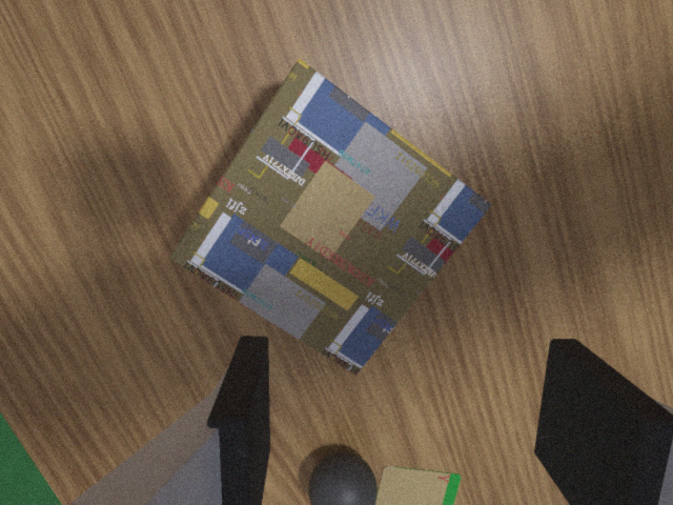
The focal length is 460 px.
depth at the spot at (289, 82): 17.9 centimetres
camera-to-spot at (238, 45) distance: 23.8 centimetres
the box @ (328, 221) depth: 19.5 centimetres
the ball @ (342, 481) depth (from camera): 27.1 centimetres
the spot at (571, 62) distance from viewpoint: 25.2 centimetres
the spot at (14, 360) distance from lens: 27.4 centimetres
